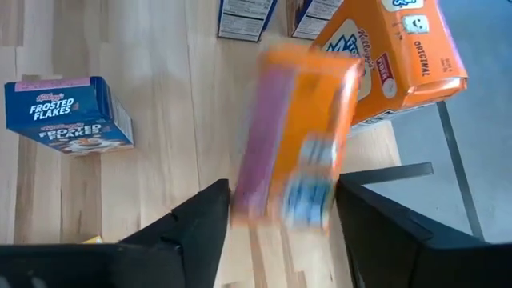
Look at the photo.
Prompt: For alignment with the orange box near (305, 104), what lateral step should the arm take, in millimeters? Return JSON. Positive means right.
Response: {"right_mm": 6}

Prompt: For alignment with the blue cereal box near (66, 113), what lateral step should the arm take, in millimeters? Return JSON. Count right as positive.
Response: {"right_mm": -173}

Prompt: How far does the TCP still need to travel forward to reach the level of the blue cereal box near (66, 113), in millimeters? Return JSON.
Response: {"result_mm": 115}

